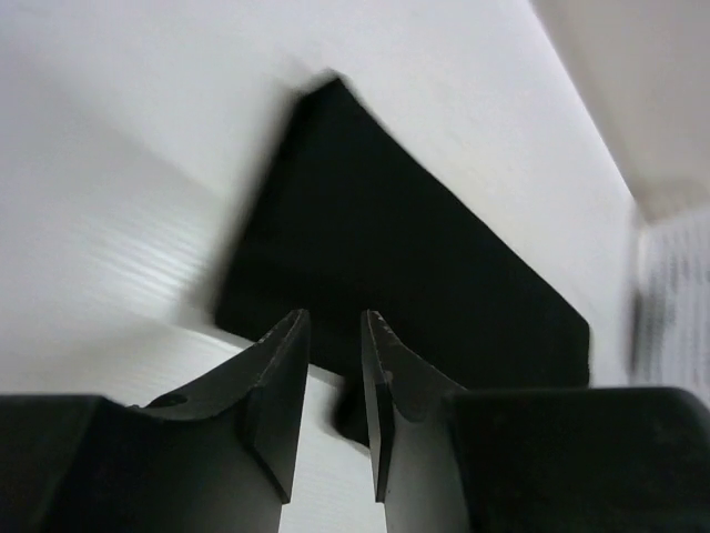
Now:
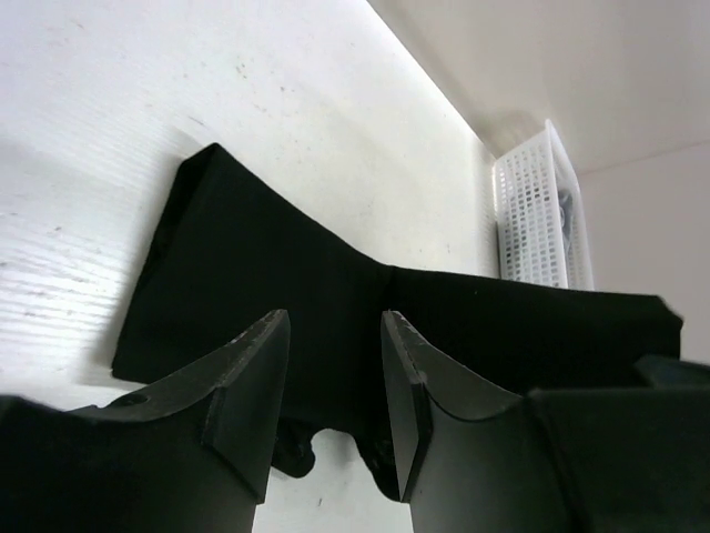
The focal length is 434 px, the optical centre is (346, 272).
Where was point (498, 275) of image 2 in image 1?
[632, 350]
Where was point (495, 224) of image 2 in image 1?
[636, 293]
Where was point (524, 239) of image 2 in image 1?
[671, 315]
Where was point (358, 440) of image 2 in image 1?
hidden
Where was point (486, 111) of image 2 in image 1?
[647, 175]
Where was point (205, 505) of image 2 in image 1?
on the gripper
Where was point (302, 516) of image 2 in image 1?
out of view
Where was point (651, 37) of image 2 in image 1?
out of view
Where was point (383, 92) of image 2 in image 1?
[554, 140]
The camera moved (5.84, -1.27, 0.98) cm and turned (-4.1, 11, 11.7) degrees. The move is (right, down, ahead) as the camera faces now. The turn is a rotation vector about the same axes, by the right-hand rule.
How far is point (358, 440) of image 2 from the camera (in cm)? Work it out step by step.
Same point in image 1: hidden, so can't triangulate
Estimated depth ≈ 33.2 cm
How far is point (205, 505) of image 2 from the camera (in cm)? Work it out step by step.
Same point in image 1: it moves with the camera, so can't triangulate
Estimated depth ≈ 7.0 cm
